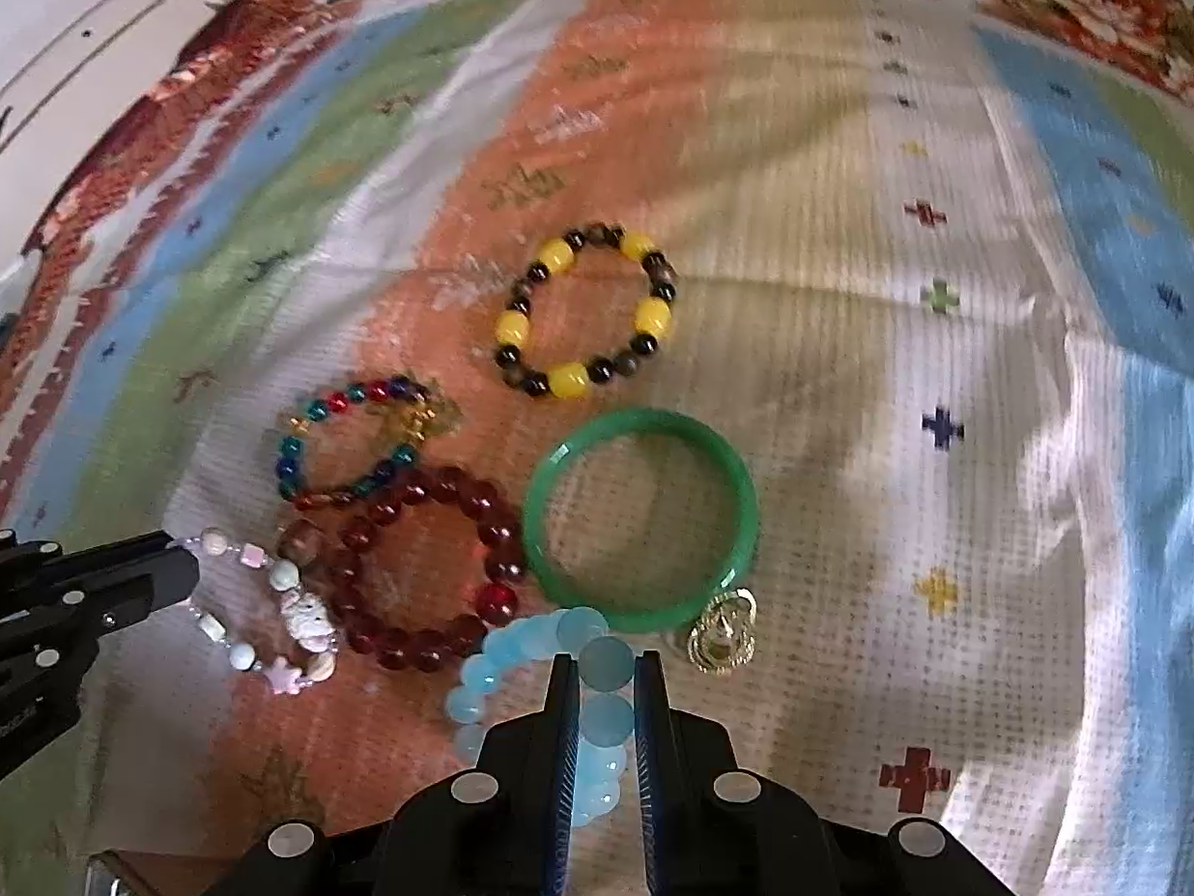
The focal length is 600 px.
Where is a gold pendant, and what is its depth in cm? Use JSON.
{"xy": [722, 635], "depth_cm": 16.7}
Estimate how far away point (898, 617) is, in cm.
15.9
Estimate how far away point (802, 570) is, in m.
0.170
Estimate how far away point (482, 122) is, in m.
0.282
